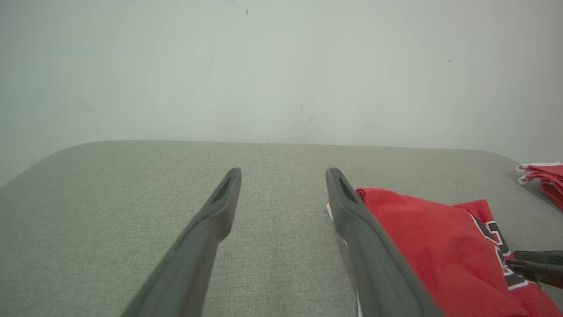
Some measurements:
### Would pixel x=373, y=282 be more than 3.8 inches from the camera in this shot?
Nope.

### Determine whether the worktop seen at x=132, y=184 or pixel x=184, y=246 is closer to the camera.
Pixel x=184, y=246.

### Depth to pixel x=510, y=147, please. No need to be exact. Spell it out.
Thirty inches.

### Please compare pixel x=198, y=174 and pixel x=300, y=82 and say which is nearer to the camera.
Pixel x=198, y=174.

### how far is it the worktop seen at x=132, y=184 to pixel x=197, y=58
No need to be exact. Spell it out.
Thirteen inches.

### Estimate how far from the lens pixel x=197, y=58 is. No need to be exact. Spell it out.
Twenty inches.

